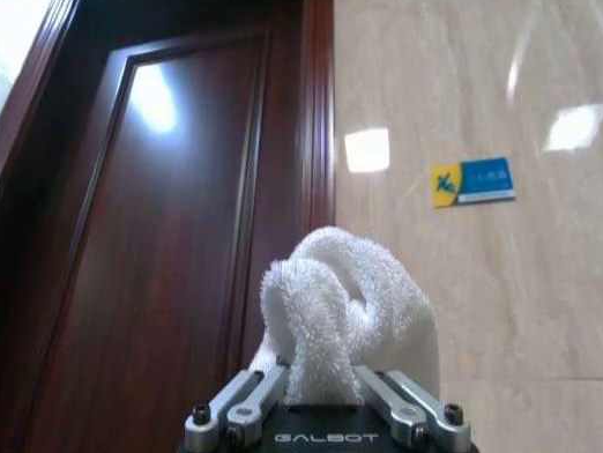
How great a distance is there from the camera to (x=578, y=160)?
59.3 cm

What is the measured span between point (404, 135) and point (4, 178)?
0.881 m

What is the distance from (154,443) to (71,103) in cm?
77.1

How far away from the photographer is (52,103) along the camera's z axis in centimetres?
96.9

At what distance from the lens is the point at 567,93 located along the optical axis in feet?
2.120

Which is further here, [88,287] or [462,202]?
[88,287]

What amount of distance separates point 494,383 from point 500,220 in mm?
194

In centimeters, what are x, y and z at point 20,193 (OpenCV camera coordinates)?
(-67.0, -5.9, 86.6)

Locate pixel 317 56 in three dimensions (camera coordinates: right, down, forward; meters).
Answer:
(0.032, -0.266, 0.783)

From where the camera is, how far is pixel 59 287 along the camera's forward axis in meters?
0.820

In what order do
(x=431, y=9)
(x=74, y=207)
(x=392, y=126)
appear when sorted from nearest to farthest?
(x=392, y=126), (x=431, y=9), (x=74, y=207)

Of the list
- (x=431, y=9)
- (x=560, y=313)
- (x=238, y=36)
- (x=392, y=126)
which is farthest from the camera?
(x=238, y=36)

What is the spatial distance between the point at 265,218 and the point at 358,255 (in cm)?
58.6

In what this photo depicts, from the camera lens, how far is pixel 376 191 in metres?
0.646

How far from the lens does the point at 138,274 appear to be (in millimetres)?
795

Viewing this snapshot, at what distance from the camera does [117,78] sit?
1.087 meters

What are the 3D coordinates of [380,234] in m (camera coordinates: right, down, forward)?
(0.129, 0.010, 0.608)

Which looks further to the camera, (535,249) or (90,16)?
(90,16)

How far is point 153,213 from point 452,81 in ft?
2.195

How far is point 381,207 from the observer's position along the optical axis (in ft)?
2.069

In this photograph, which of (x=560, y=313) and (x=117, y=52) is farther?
(x=117, y=52)

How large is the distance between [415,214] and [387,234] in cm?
5.2

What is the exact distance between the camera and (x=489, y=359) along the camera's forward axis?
0.497 meters
